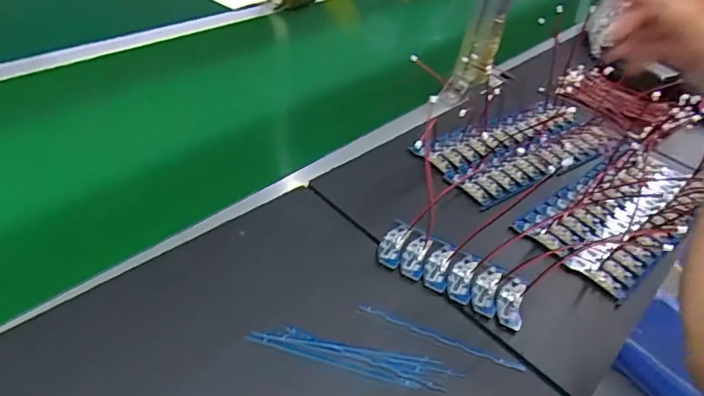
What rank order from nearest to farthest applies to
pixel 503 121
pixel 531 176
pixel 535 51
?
pixel 531 176, pixel 503 121, pixel 535 51

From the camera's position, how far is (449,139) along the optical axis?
677 millimetres

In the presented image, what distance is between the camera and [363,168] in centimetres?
61.4

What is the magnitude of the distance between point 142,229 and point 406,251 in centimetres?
48.3

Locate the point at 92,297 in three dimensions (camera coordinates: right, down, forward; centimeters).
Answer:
(-24.0, 9.2, 43.8)

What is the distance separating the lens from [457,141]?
677 millimetres

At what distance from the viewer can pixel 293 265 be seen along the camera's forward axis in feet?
1.599

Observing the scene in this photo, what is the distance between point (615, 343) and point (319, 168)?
0.380 meters

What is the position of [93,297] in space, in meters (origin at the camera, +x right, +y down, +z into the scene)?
(-0.239, 0.092, 0.438)

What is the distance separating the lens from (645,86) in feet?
2.462

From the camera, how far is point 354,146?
644 mm

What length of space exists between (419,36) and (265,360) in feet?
3.842

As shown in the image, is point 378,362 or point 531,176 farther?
point 531,176

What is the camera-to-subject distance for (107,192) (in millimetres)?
735

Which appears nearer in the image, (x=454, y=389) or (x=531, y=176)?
(x=454, y=389)

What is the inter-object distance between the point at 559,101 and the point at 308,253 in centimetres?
54.5

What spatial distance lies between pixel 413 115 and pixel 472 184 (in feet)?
0.529

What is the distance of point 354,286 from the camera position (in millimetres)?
477

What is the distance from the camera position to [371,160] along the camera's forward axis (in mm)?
629

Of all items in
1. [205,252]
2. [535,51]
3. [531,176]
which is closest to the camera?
[205,252]

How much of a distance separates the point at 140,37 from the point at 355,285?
0.527 m

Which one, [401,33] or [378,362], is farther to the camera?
[401,33]

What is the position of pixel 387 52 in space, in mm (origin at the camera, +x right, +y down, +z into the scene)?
(102, -412, 1340)
